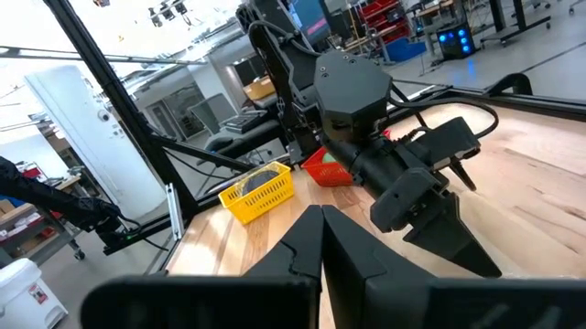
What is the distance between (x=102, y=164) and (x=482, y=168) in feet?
12.246

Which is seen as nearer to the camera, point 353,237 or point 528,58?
point 353,237

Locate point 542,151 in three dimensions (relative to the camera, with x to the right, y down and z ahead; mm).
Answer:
(337, -20, 396)

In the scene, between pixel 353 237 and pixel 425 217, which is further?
pixel 425 217

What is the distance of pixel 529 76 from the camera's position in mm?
2412

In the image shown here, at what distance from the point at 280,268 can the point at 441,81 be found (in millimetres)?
3693

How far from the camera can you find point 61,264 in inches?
126.95

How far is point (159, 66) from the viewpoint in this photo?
4147 mm

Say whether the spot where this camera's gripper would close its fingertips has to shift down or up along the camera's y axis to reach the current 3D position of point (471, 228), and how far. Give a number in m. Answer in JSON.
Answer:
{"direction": "down", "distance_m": 0.053}

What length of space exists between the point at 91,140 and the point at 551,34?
502.7 centimetres

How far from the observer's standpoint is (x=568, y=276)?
0.244 meters

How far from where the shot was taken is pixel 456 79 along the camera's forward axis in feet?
10.111

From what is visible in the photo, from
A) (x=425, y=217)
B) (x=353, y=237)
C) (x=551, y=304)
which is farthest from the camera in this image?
(x=425, y=217)

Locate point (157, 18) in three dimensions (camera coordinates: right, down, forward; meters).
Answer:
(-1.833, -2.004, 3.999)

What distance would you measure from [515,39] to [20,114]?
5814 millimetres

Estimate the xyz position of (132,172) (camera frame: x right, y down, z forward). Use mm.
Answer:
(-1898, 77, 3491)

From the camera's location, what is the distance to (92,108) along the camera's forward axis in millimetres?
3263

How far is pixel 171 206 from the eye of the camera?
720 millimetres

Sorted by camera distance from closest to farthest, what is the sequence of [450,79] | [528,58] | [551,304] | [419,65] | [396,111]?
[551,304]
[396,111]
[528,58]
[450,79]
[419,65]

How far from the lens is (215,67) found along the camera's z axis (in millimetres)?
4434

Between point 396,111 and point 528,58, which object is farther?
point 528,58

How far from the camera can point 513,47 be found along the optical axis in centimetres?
320.1

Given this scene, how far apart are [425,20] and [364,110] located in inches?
187.35

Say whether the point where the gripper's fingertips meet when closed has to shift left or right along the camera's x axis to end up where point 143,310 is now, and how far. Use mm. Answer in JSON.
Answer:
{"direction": "left", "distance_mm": 28}

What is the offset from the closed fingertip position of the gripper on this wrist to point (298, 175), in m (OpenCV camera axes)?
(0.002, 0.006, 0.611)

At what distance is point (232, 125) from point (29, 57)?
100.64 inches

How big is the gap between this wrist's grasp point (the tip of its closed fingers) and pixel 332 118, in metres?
0.165
